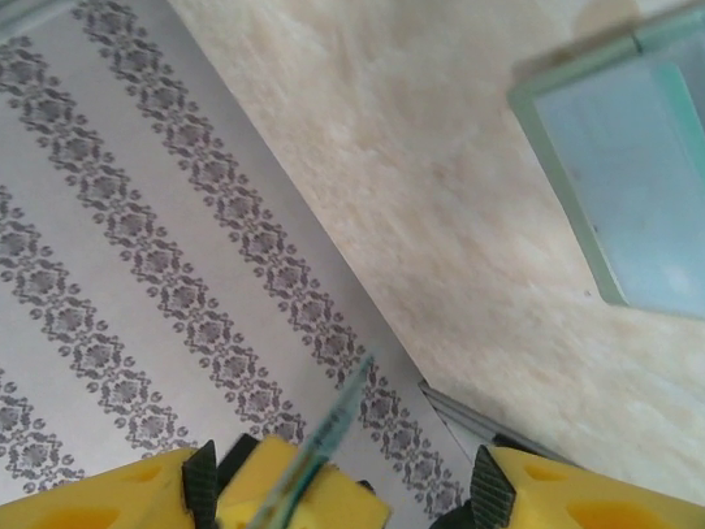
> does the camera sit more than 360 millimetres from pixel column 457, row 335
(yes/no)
Yes.
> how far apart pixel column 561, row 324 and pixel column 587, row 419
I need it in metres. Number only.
0.092
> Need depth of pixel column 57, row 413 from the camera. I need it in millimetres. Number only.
650
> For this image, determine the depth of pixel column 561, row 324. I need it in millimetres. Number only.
298
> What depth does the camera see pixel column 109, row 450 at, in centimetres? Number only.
66.3
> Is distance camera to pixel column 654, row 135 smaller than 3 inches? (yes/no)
No.
